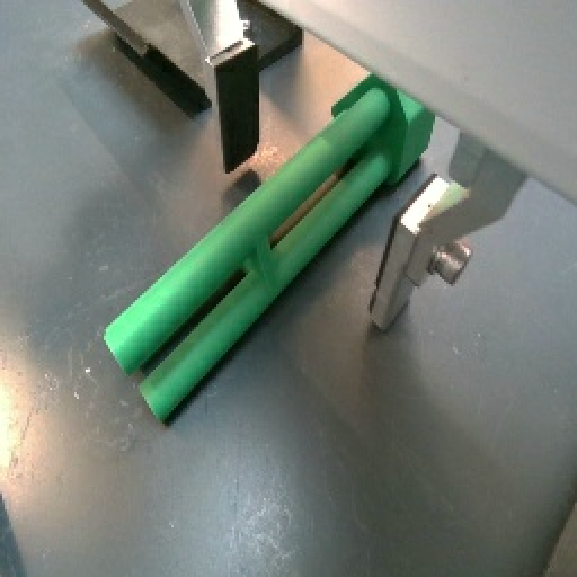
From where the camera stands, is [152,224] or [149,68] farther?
[149,68]

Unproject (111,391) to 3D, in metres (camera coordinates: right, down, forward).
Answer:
(-0.061, 0.027, 0.126)

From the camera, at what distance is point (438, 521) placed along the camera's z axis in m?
0.102

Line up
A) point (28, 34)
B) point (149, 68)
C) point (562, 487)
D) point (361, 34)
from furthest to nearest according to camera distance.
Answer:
point (28, 34), point (149, 68), point (562, 487), point (361, 34)

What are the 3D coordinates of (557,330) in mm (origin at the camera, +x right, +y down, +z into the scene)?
(101, 11, 128)

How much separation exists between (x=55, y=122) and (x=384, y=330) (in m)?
0.205

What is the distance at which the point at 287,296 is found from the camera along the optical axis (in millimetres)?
141

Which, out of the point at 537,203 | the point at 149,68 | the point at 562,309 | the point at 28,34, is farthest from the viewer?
the point at 28,34

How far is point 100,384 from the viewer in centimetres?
12.8

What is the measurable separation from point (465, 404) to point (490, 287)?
42mm

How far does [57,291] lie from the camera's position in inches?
5.83

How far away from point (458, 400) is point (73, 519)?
0.127m

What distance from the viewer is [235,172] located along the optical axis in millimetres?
177

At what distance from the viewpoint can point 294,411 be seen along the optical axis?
0.119 meters

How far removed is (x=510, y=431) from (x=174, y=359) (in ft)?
0.363

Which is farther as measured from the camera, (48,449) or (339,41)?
(48,449)

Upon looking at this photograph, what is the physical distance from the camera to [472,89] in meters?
0.060

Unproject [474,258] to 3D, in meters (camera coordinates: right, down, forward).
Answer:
(0.080, -0.010, 0.145)

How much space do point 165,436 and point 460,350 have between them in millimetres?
106

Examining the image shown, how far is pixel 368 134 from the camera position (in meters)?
0.139

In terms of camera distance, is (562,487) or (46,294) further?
(46,294)

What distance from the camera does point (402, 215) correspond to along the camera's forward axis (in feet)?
0.343

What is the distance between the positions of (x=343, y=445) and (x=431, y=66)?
85mm
